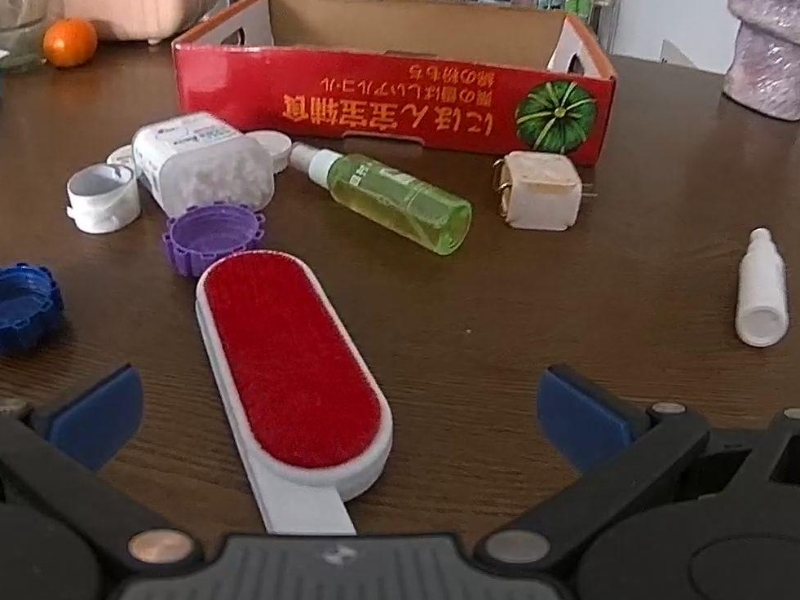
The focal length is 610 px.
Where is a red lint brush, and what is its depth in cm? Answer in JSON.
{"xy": [310, 419], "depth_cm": 20.3}
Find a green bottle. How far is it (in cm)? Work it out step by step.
Location: (382, 194)
Opposite edges: (367, 218), (390, 167)
Span in the image = √((390 − 367)² + (218 − 167)²) = 56 px
True span ≈ 3.2 cm
Distance from the camera = focal length × true span ÷ span in the image = 610 × 3.2 ÷ 56 = 34.9 cm
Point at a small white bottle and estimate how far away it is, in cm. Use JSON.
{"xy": [763, 286], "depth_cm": 26.5}
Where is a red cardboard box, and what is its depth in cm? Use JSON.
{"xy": [469, 77], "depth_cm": 40.6}
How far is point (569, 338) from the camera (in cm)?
27.5
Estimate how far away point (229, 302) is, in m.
0.26
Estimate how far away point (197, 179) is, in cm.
34.0
